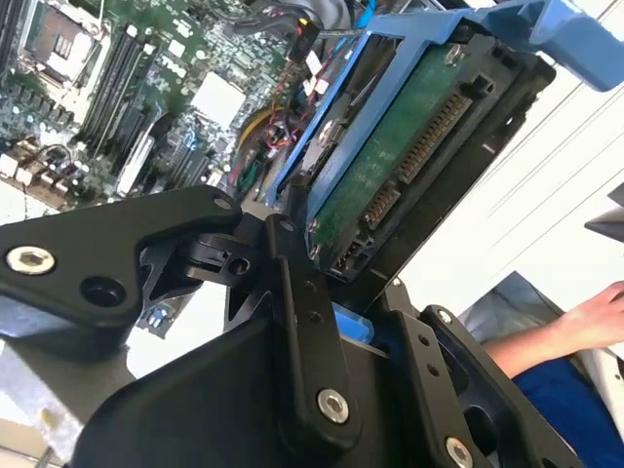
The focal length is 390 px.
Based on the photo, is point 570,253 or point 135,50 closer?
point 135,50

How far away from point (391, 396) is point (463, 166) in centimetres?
6.0

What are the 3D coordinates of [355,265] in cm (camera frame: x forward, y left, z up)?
(11.5, -1.3, -1.0)

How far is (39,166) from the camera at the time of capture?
1.533ft

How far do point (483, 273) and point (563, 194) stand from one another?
0.151 meters

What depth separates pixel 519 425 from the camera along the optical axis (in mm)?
88

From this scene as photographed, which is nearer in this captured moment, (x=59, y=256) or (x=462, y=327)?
(x=59, y=256)

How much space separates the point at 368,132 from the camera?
0.124 m

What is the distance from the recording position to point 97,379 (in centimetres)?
6.4

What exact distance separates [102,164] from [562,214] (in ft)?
1.951

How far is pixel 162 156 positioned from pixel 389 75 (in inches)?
15.64

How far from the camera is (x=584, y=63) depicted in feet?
0.256

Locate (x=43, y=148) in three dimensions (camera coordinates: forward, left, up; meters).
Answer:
(0.461, 0.322, 0.101)

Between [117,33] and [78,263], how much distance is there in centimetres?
42.3

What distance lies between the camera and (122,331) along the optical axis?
6.5 cm

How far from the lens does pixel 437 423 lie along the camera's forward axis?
0.242ft

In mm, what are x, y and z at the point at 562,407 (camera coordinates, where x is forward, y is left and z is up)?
(877, -578, -402)

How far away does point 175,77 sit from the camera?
42.0cm

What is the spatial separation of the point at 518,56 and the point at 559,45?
1.2 centimetres

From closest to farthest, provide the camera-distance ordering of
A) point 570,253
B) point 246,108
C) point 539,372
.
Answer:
point 246,108 < point 570,253 < point 539,372

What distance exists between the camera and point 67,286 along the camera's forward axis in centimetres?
6.4

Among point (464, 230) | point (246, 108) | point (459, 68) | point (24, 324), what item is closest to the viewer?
point (24, 324)
